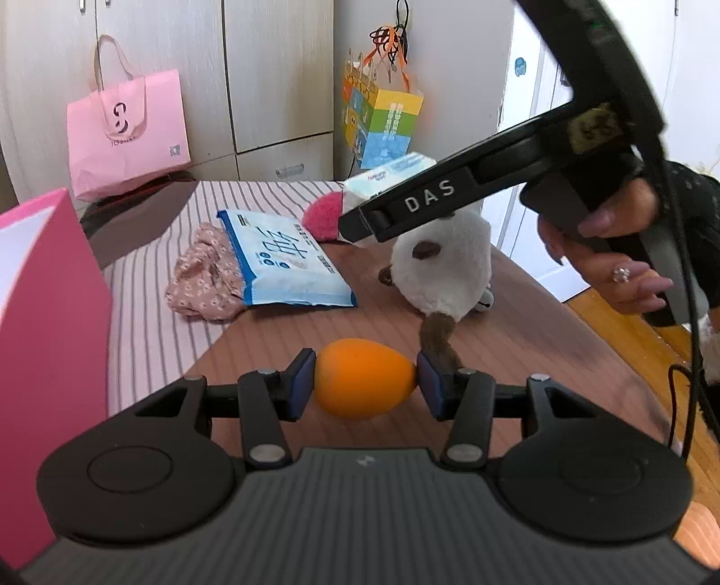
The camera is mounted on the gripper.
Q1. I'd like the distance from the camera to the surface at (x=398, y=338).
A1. 9.1 inches.

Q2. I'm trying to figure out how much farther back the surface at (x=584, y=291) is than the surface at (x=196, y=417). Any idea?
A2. 47.2 inches.

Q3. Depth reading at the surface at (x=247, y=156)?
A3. 37.4 inches.

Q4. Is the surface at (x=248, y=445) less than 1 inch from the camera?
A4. No.

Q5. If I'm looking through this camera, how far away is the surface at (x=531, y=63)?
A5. 18.4 inches.

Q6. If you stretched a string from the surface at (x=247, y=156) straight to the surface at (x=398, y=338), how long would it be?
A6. 36.0 inches.

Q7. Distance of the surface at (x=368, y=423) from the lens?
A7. 7.1 inches.

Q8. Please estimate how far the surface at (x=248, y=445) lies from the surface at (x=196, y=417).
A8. 0.8 inches.

